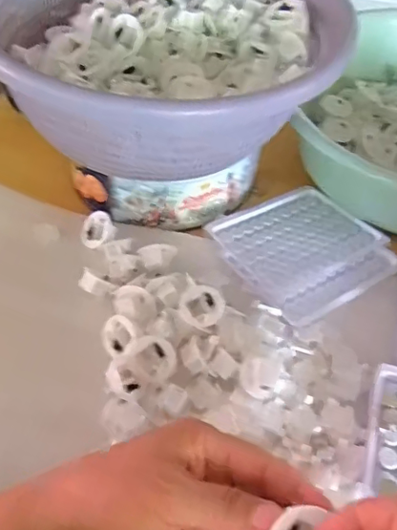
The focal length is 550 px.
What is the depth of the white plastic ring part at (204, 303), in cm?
40.4
